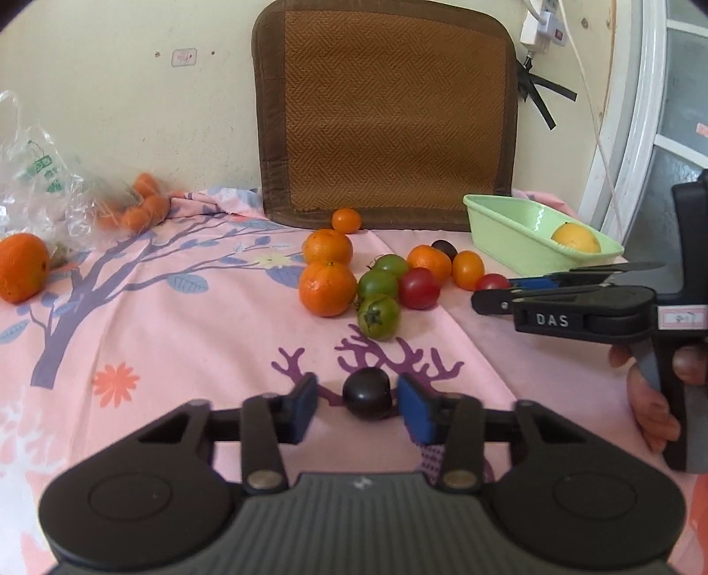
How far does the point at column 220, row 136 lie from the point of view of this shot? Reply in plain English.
The depth is 36 cm.
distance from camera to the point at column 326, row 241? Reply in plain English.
It's 26 cm away.
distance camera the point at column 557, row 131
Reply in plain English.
Around 47 cm.
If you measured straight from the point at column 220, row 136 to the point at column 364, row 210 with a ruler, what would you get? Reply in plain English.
About 22 cm, straight-line.
